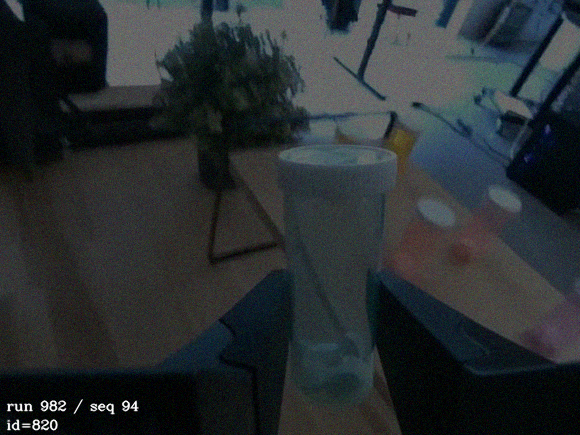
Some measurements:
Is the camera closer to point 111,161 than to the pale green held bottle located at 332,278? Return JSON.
{"answer": false}
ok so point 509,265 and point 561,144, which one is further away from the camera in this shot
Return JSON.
{"answer": "point 561,144"}
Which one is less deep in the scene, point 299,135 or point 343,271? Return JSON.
{"answer": "point 343,271"}
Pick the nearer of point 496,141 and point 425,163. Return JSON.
{"answer": "point 425,163"}
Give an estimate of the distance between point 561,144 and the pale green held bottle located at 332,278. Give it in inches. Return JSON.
{"answer_in": 108.4}
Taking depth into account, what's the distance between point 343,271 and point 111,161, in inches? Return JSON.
{"answer_in": 20.4}
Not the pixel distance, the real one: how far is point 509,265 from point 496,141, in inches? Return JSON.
{"answer_in": 115.2}
